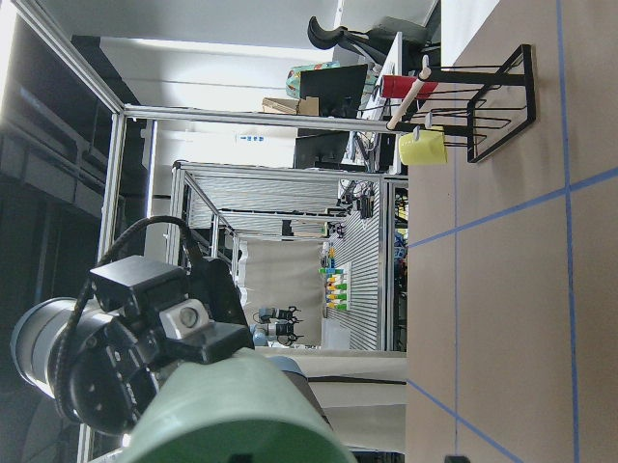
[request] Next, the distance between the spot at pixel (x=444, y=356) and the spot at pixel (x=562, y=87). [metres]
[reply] ~0.644 metres
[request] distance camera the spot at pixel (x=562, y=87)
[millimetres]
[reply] ~618 millimetres
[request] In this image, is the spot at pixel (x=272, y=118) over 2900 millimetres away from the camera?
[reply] no
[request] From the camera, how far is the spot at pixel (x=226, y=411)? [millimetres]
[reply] ~135 millimetres
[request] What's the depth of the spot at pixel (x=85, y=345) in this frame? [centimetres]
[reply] ~27.0 centimetres
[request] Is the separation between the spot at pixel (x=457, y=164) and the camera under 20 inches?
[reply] no
